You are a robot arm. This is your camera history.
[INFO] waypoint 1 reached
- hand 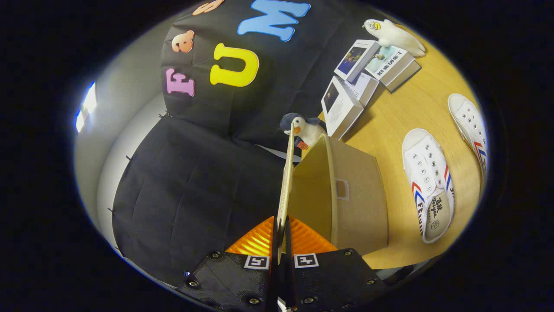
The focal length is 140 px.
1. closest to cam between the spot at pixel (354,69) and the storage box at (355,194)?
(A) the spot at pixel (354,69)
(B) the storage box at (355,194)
B
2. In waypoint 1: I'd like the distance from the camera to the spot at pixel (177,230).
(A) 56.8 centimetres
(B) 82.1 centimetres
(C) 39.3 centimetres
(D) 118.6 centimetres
A
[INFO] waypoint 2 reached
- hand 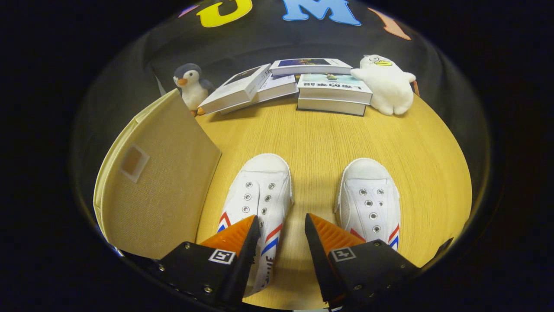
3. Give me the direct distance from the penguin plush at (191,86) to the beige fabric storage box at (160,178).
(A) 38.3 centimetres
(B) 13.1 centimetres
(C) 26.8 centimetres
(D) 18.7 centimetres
A
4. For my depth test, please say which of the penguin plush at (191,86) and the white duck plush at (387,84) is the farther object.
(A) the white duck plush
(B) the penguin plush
B
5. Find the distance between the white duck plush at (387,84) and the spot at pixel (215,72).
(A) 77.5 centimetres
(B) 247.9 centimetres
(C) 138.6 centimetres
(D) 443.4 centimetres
A
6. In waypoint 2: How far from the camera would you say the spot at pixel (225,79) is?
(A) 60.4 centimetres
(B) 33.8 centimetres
A
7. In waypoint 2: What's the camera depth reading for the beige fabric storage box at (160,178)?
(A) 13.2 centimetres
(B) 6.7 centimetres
A
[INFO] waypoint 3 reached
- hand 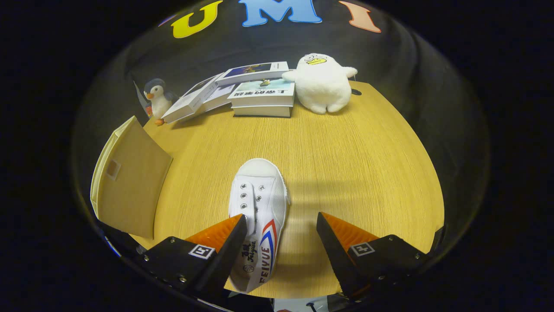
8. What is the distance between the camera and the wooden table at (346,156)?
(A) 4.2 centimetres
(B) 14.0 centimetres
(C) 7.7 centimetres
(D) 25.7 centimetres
D
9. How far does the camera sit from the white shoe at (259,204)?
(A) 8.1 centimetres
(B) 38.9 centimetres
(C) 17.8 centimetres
C
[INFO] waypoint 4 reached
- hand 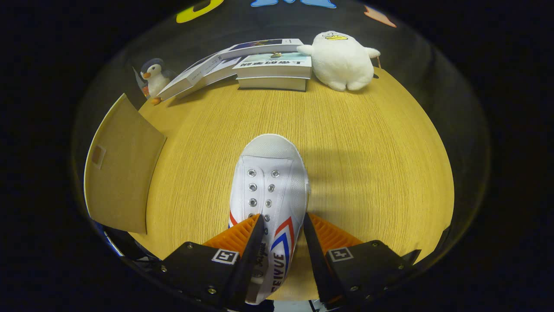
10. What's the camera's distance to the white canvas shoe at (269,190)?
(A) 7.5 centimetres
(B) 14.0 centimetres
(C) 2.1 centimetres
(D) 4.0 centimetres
B
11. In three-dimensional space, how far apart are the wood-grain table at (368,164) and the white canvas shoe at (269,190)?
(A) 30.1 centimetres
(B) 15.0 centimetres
B
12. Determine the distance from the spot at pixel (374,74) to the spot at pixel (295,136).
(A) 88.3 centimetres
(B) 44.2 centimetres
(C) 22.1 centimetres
B
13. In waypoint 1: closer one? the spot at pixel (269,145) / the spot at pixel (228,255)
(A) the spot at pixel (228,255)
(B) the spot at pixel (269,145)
A
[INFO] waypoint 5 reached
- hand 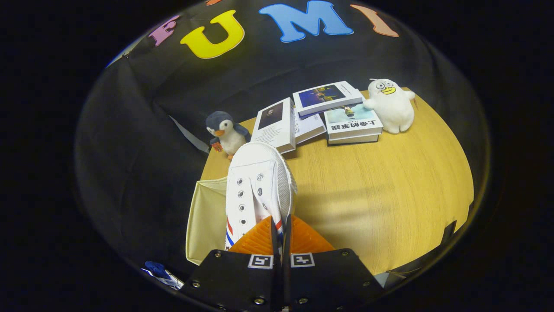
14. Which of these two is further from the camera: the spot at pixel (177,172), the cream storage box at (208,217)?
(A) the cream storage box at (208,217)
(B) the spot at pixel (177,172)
B
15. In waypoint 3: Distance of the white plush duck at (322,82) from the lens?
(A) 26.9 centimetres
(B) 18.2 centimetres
A
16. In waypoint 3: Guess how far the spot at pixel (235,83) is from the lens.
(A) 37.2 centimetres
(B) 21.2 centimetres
A
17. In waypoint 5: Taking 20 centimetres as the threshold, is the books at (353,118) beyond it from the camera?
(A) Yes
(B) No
A
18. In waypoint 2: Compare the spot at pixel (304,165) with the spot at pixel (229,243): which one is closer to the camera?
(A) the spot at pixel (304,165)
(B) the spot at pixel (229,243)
B
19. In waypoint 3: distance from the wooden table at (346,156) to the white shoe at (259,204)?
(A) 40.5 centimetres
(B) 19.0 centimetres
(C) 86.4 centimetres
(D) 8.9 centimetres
B
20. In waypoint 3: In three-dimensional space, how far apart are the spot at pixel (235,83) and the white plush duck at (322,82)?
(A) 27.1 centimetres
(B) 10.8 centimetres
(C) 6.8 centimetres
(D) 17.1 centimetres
A
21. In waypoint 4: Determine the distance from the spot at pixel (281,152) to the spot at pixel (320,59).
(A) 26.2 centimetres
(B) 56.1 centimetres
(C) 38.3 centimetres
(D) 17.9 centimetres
A
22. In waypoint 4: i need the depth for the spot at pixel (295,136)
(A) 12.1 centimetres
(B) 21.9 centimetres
B
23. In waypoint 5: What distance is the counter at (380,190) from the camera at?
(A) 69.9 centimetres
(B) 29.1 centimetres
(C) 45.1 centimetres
B
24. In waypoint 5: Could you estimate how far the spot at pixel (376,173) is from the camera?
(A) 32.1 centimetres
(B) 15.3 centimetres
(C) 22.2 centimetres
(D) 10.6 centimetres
A
